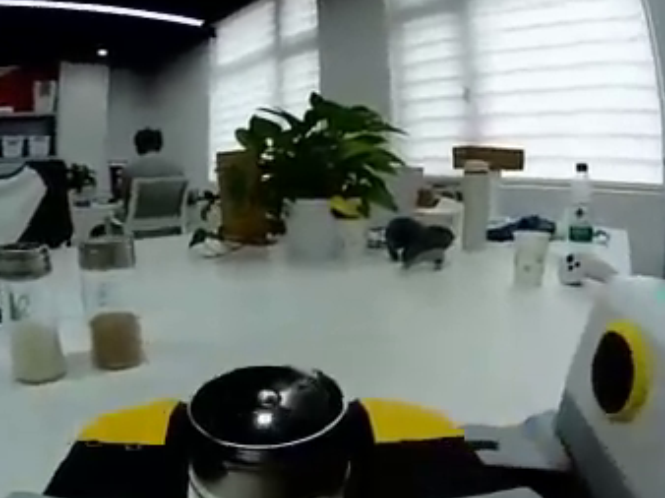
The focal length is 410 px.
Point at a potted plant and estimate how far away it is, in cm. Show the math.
Location: (327, 164)
Endpoints: (262, 196), (388, 150)
Size in the image = sqrt((388 - 262)^2 + (196 - 150)^2) = 134 px
Actual size: about 29.6 cm
Distance = focal length * actual size / size in the image = 410 * 29.6 / 134 = 90.6 cm
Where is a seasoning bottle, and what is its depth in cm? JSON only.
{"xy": [20, 264], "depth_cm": 29.7}
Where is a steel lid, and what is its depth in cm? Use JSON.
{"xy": [256, 406], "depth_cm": 10.4}
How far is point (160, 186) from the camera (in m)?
2.662
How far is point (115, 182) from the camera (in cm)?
323.3
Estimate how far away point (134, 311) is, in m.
0.373
